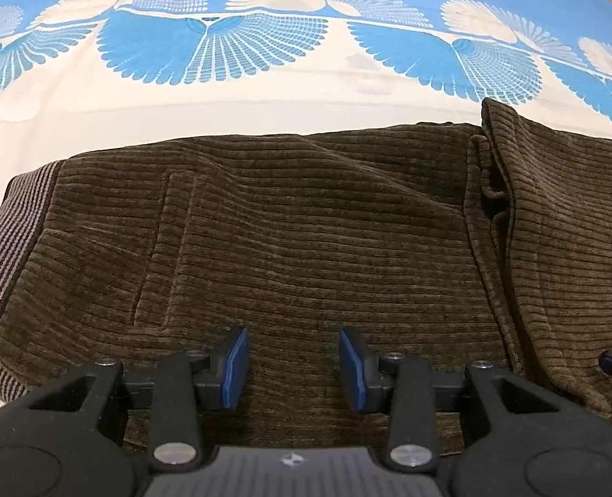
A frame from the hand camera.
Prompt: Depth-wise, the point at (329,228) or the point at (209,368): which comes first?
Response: The point at (209,368)

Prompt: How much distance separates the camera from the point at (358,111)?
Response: 344 millimetres

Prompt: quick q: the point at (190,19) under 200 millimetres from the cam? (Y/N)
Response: N

